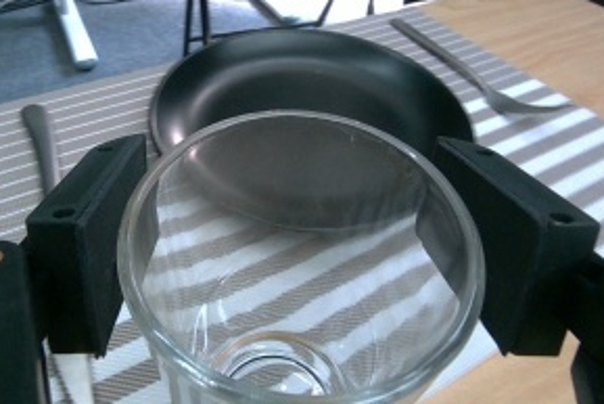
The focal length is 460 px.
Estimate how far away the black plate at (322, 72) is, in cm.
32.2
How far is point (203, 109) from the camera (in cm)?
32.6
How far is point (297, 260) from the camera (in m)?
0.129
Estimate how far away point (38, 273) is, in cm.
7.2
